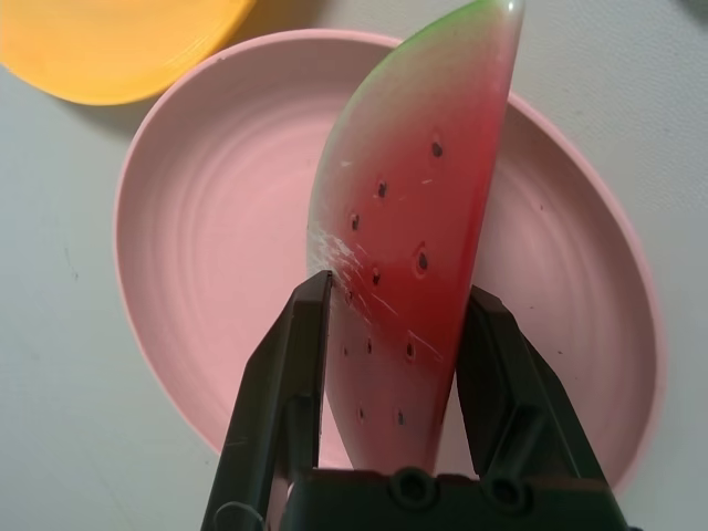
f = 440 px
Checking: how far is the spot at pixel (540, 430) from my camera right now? ~7.9 centimetres
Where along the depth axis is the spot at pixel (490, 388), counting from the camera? ~9.1 centimetres
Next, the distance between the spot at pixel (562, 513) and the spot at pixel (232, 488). ~4.7 centimetres
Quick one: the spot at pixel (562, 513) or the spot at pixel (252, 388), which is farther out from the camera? The spot at pixel (252, 388)
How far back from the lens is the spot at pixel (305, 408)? ~7.8 centimetres
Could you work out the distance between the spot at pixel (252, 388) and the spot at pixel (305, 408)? ~1.2 centimetres
